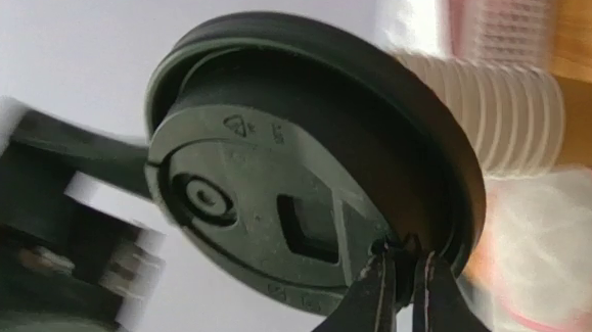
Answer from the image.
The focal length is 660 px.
Q: the depth at point (434,30), in inches?
A: 28.5 inches
Q: Please tell me whether point (422,42) or point (210,90) is farther from the camera.
A: point (422,42)
Q: For this photo, is point (52,90) or point (7,131) closer to the camera?
A: point (7,131)
Q: Estimate the distance between the camera and point (301,318). Use inches.
A: 39.1 inches
Q: From this vantage point, how far off is point (242,108), in inches?
A: 5.4 inches
Q: Can you measure point (422,42) to point (52,90), in inches?
A: 17.0 inches
Q: How far is point (7,131) to point (301,318), in inches?
A: 27.0 inches
